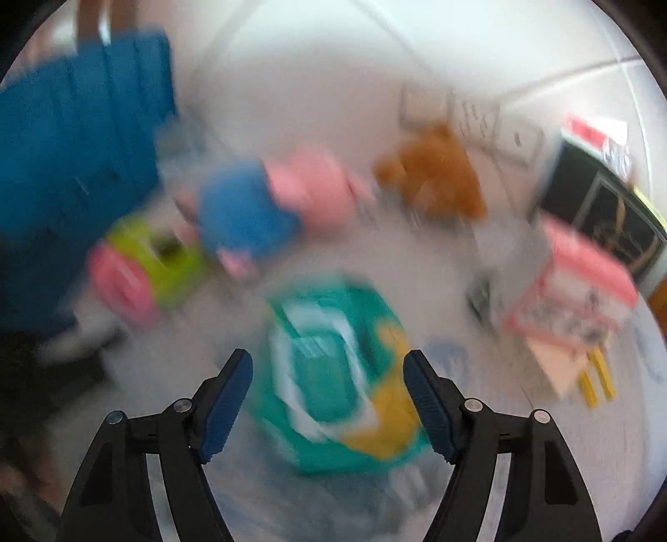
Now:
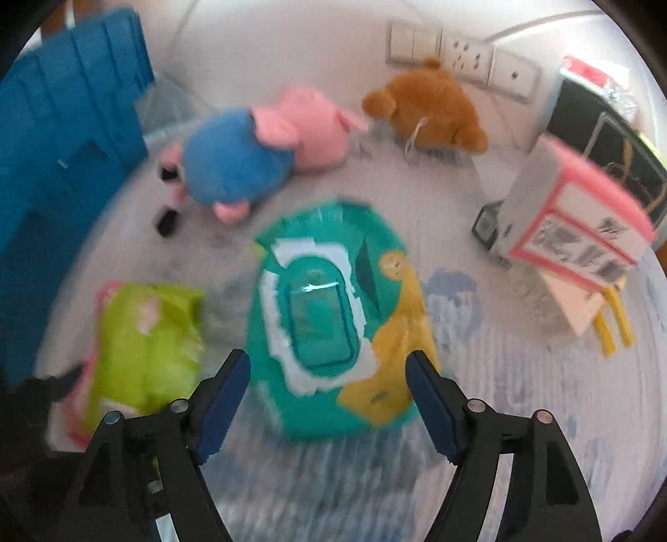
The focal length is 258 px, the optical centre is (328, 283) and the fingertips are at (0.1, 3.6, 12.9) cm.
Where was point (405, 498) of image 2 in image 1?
[391, 538]
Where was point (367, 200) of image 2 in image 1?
[370, 268]
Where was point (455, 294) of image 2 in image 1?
[448, 358]
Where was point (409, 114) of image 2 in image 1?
[416, 181]
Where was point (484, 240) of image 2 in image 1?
[477, 308]
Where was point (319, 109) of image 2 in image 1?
[330, 174]
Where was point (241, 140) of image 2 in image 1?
[254, 198]
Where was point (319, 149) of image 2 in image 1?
[326, 213]
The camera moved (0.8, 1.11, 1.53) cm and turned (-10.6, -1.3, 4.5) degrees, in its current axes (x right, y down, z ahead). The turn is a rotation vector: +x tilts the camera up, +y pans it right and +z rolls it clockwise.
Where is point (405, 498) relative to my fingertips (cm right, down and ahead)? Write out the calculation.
Match in image 1: (391, 538)
Lens distortion: too large to triangulate
Depth: about 10.8 cm
Right of the camera: about 4.6 cm
Down from the camera: about 12.8 cm
Offset = (right, down, depth) - fingertips = (4.6, 12.8, 10.8) - (0.1, 3.6, 12.9) = (4.5, 9.2, -2.1) cm
Between the fingers? no
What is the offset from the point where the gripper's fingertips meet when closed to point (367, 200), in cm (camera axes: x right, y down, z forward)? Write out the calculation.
Match in image 1: (370, 268)
Lens distortion: too large to triangulate
Depth: about 23.4 cm
Right of the camera: about 3.7 cm
Down from the camera: about -7.9 cm
Offset = (right, down, depth) - fingertips = (3.7, -7.9, 23.4) - (0.1, 3.6, 12.9) = (3.6, -11.5, 10.5) cm
Between the fingers? no
